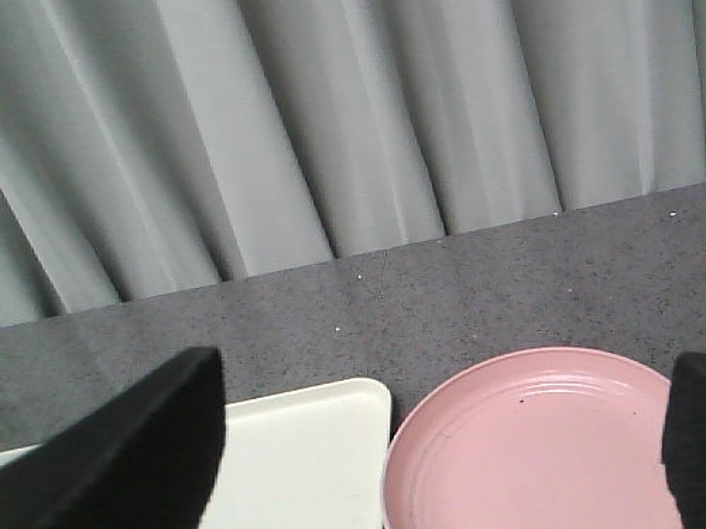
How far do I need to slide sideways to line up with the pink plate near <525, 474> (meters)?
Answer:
0.05m to the right.
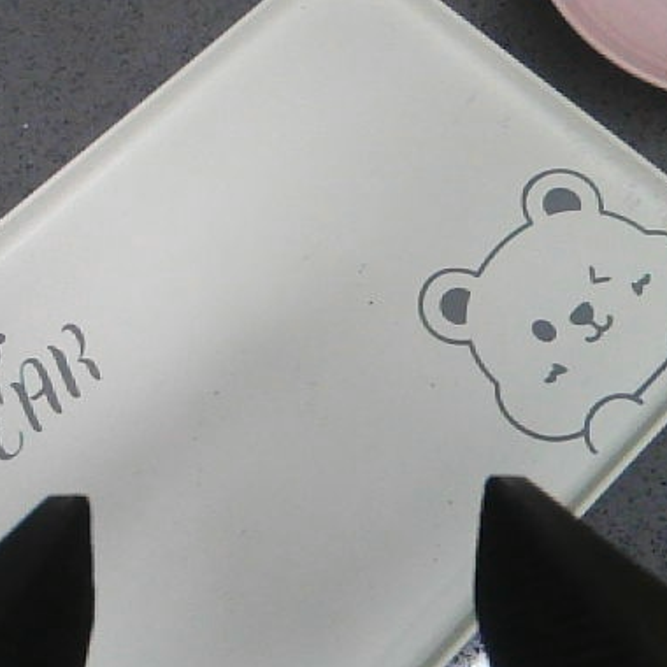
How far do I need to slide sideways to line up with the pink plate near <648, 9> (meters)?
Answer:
0.18m to the right.
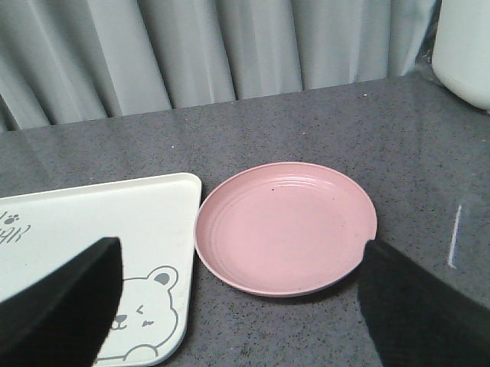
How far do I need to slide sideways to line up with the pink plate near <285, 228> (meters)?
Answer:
0.05m to the right.
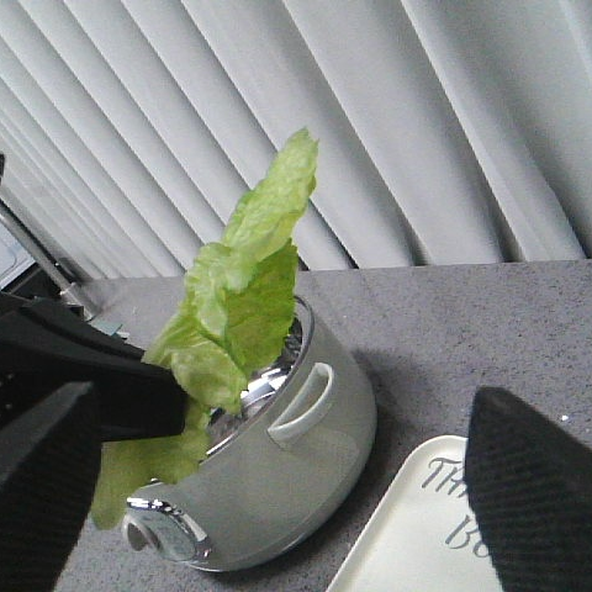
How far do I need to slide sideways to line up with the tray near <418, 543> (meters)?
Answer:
0.10m to the right.
